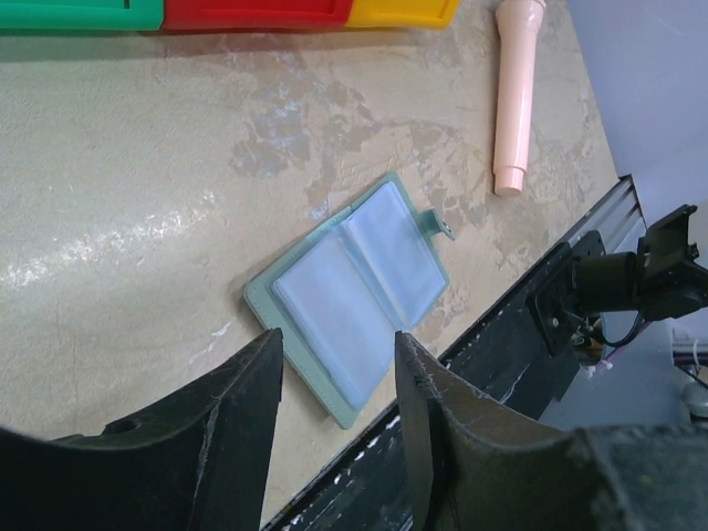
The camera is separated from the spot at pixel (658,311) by 16in.
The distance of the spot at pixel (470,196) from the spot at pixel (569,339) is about 8in.
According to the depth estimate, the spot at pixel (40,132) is 7in from the camera.
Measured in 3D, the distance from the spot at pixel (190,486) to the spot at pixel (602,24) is 30in.
